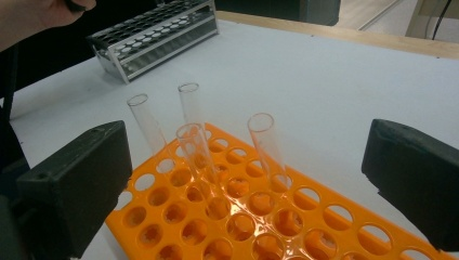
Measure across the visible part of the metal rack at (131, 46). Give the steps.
Actual size ~ 25.2 cm
Edge pixels: (101, 62), (215, 14)
Apparent size = sqrt((215 - 101)**2 + (62 - 14)**2) = 124 px
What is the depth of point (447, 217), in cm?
6.0
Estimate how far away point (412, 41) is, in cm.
42.3
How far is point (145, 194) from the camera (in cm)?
18.7
